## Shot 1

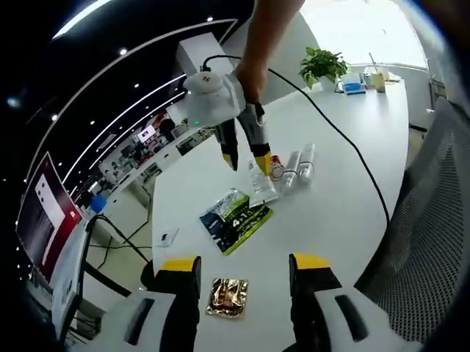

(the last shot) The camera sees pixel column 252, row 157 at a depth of four hundred eighty-seven millimetres.
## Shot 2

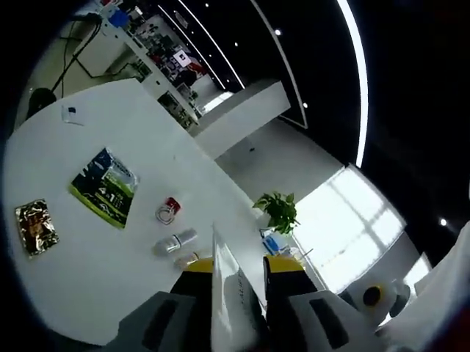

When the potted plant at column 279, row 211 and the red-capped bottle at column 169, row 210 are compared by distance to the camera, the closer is the red-capped bottle.
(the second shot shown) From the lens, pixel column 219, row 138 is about two thousand eight hundred forty-five millimetres away.
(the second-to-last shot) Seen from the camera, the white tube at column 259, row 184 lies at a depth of three hundred thirty-six millimetres.
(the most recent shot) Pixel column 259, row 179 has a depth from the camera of three thousand one hundred twenty-five millimetres.
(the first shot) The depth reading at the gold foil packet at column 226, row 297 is one hundred sixty-nine millimetres.
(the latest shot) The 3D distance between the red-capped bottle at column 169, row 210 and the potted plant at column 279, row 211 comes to nine hundred eighty-eight millimetres.
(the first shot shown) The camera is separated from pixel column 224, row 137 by two hundred ninety-six millimetres.
